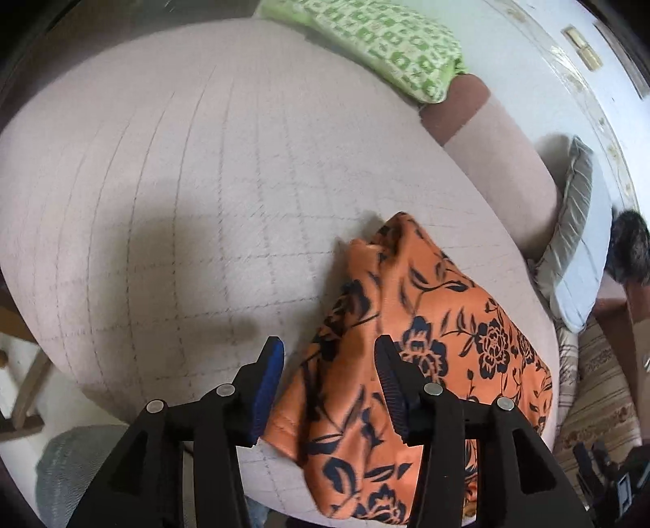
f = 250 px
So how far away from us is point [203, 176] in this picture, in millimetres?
Point [203, 176] sits about 188 millimetres away.
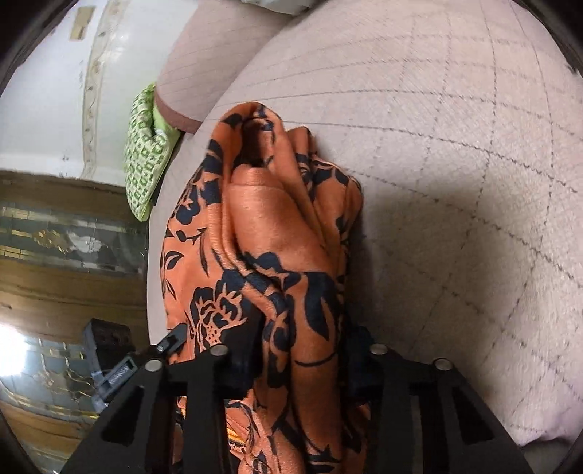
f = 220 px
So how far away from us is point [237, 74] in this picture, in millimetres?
Point [237, 74] sits about 392 millimetres away.
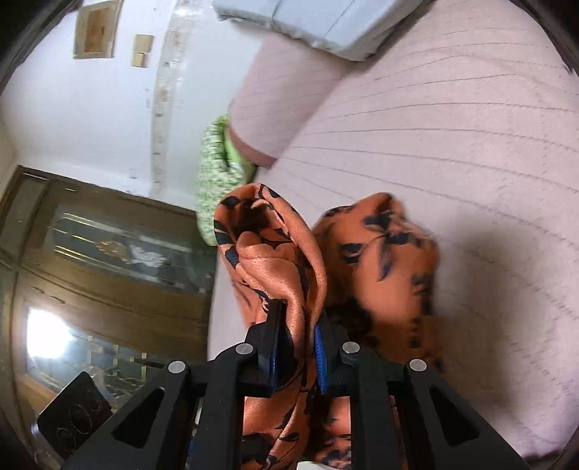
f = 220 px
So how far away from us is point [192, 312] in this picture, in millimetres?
Point [192, 312] sits about 1224 millimetres away.
